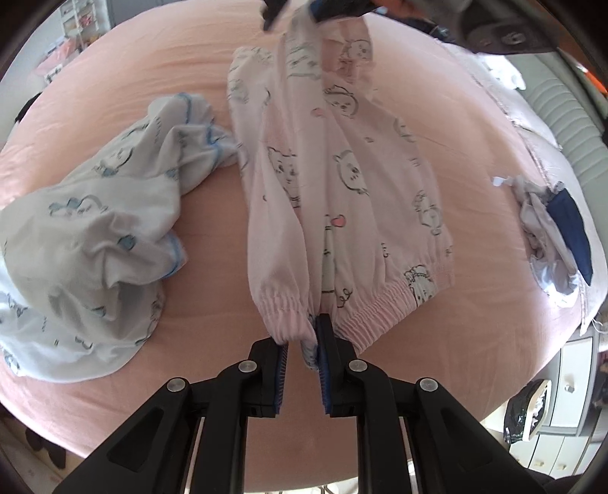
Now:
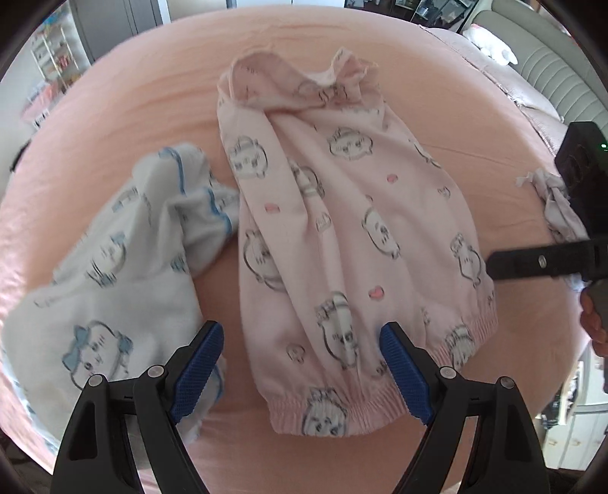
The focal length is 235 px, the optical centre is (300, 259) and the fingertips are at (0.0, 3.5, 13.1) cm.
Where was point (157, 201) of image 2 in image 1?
[166, 126]
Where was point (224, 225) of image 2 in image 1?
[215, 151]
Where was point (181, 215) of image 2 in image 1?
[181, 143]
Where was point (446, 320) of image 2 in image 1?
[405, 258]
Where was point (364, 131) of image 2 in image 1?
[356, 94]
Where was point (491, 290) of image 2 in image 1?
[449, 244]
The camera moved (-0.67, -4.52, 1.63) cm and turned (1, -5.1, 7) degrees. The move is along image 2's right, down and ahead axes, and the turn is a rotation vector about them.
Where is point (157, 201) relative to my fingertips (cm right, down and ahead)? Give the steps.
Same point in image 1: (166, 126)
Lens distortion: too large to triangulate
Depth by eye ≈ 12.7 cm
Right of the camera ≈ -9.2 cm
Down from the camera ≈ -3.7 cm
From the fingertips = (right, down, depth) - fingertips = (-9.2, -3.7, 12.7) - (0.0, 3.5, 13.1) = (-9.2, -7.2, -0.4) cm
Between the fingers? no
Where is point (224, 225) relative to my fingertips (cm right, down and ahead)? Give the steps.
Same point in image 1: (215, 151)
Lens distortion: too large to triangulate
Depth by eye ≈ 14.6 cm
Right of the camera ≈ -4.9 cm
Down from the camera ≈ -2.2 cm
From the fingertips = (right, down, depth) - fingertips = (-4.9, -2.2, 14.6) - (0.0, 3.5, 13.1) = (-4.9, -5.7, 1.5) cm
Between the fingers? no
